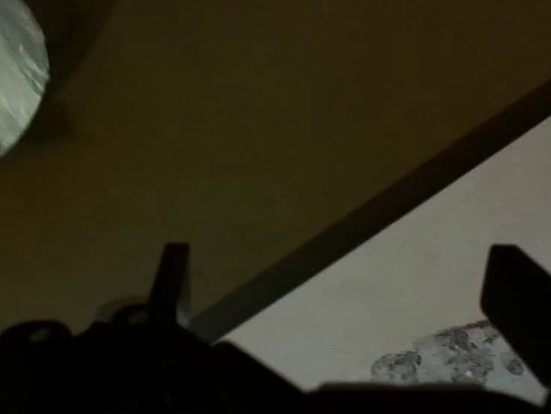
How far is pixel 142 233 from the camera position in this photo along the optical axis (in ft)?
1.707

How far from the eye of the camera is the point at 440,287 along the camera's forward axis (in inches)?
18.05

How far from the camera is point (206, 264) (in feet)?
1.684

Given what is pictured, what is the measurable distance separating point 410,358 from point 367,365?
3.4 centimetres

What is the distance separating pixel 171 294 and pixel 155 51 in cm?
48.7

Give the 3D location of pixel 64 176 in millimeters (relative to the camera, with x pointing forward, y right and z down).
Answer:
(533, -212, -31)

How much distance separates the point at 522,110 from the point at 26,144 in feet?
1.607

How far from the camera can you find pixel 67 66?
571 mm

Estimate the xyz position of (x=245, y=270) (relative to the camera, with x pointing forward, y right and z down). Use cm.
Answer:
(51.0, -2.9, 5.9)

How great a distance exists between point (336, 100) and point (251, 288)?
0.668 feet

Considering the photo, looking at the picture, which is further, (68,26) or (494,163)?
(68,26)

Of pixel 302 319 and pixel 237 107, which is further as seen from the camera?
pixel 237 107

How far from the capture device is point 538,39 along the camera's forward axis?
1.826ft

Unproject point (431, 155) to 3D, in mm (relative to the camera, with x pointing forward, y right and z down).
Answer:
(531, 146, -49)

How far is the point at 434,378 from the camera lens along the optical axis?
436 mm

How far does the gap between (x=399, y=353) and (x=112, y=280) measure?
0.870ft

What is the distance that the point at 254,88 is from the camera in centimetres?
55.2

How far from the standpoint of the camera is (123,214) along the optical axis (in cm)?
52.4

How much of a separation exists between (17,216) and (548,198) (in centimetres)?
48.5

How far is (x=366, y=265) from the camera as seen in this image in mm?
469
